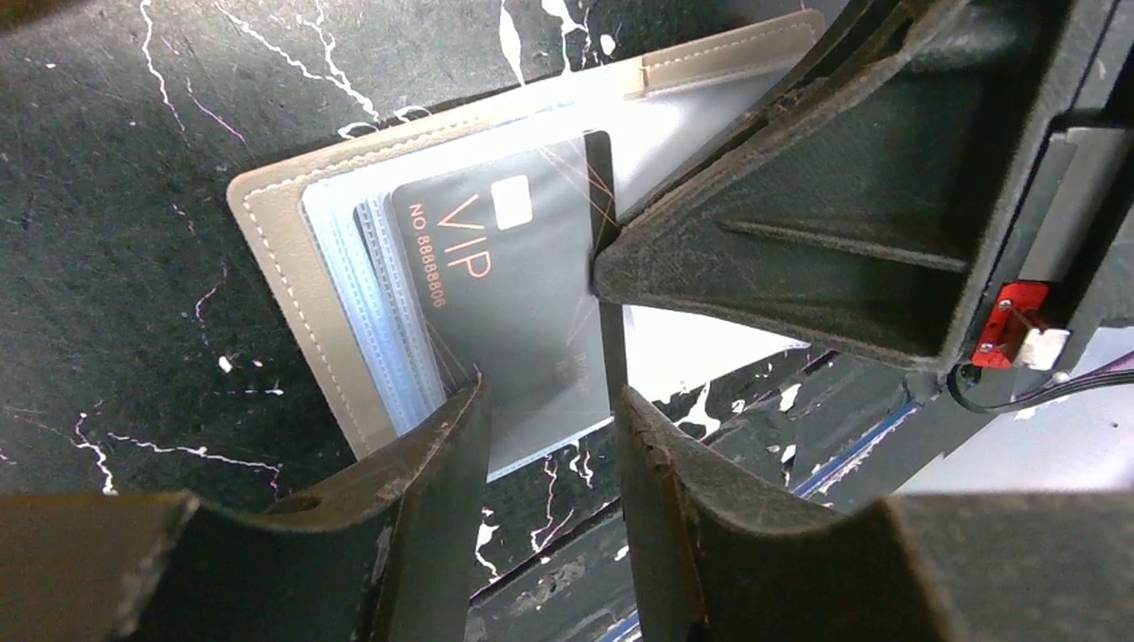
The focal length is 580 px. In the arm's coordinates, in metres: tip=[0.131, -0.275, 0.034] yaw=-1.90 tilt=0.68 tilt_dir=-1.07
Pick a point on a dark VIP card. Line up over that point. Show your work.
Dark VIP card: pixel (506, 221)
Spot straight below the gripper: (515, 365)
Offset right in the picture ≈ -0.003 m
Offset up in the picture ≈ 0.042 m
Picture right, in the arm's axes = (cos(yaw), sin(yaw)) = (cos(-1.90), sin(-1.90)) = (-0.323, -0.946)
Picture up, in the arm's axes = (-sin(yaw), cos(yaw)) = (0.946, -0.323)
Move = offset right × picture right + offset up × picture up = -0.003 × (-0.323, -0.946) + 0.042 × (0.946, -0.323) = (0.041, -0.011) m
Goal = tip + move = (0.131, -0.275) + (0.041, -0.011) = (0.172, -0.286) m
Length of the move = √(0.041² + (-0.011)²) = 0.042 m
Lined up to begin with (within 0.02 m)? 0.042 ≥ 0.02, so no
